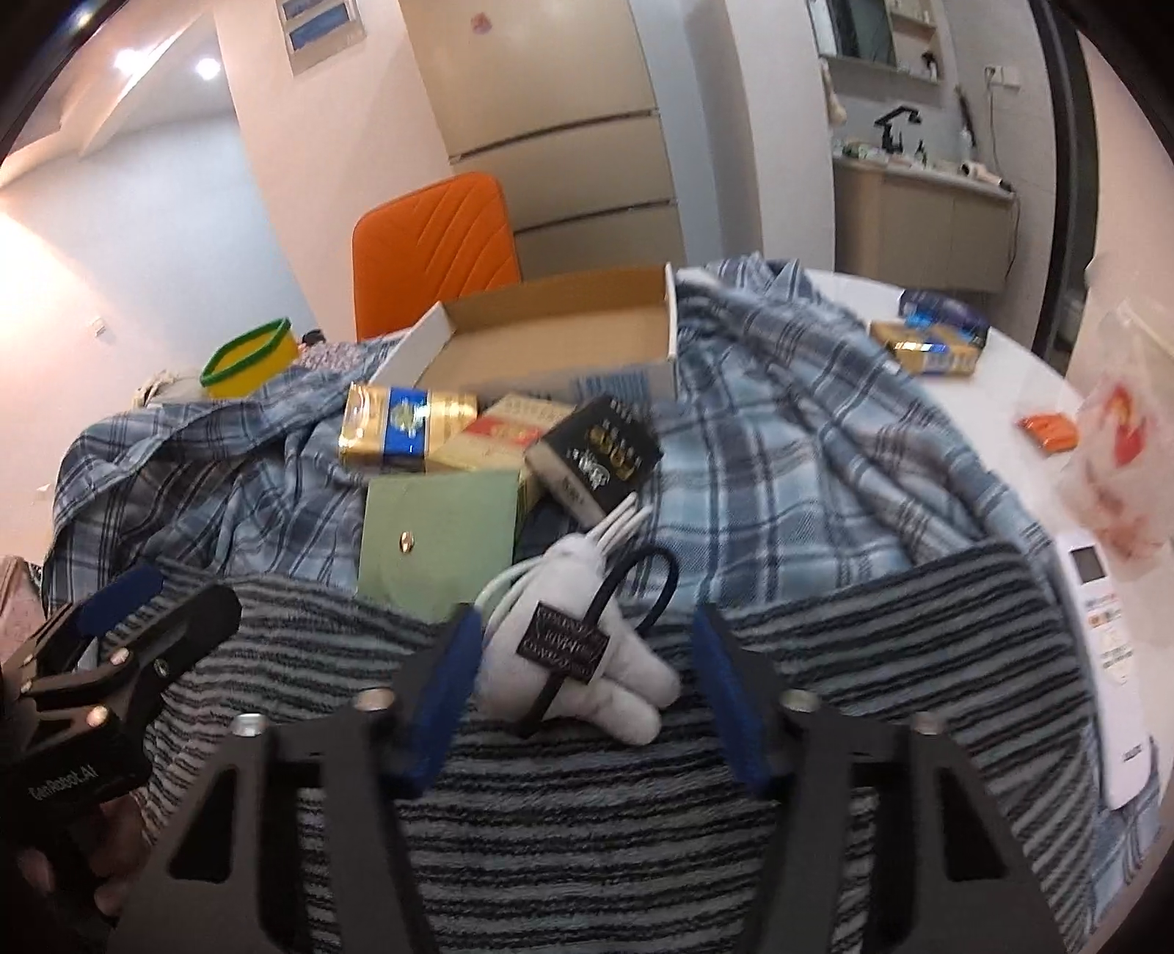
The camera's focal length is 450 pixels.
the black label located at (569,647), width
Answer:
19 millimeters
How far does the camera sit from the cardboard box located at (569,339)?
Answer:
377 millimeters
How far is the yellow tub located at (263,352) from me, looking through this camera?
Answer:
412 millimeters
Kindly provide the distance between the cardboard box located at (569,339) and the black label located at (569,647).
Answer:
322 millimeters
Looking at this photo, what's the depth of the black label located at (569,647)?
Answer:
104 millimeters
